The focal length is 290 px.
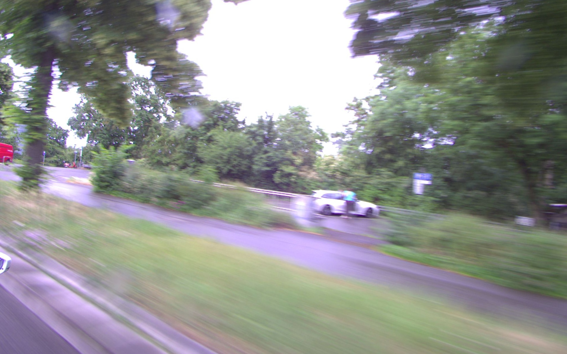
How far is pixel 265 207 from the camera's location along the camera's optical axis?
8919 millimetres

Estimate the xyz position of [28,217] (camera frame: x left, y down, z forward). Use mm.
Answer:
(4874, 596, 5542)

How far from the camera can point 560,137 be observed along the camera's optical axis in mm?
10993

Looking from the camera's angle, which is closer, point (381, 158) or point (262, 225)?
point (262, 225)

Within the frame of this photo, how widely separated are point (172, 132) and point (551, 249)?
32.8 meters

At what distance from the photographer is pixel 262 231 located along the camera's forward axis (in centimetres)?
822

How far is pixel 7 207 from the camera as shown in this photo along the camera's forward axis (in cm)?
626

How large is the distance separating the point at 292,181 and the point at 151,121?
1105 inches

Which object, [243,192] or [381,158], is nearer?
[243,192]

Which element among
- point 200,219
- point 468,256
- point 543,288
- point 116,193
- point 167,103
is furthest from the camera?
point 116,193

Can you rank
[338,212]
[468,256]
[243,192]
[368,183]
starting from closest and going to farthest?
[468,256], [243,192], [338,212], [368,183]

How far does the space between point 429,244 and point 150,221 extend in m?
6.42

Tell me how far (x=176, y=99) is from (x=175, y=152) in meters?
29.5

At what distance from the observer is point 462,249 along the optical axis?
6285 millimetres

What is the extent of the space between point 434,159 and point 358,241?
16465mm

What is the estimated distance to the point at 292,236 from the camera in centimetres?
767

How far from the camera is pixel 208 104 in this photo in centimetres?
860

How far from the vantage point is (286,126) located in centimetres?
3088

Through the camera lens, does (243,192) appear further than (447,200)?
No

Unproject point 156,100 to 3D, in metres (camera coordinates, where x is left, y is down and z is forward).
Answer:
(18.62, -11.80, 42.33)

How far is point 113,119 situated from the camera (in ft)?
42.1

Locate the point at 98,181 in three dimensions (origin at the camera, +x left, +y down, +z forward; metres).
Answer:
(8.29, -0.15, 12.94)

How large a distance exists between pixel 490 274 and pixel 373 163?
762 inches
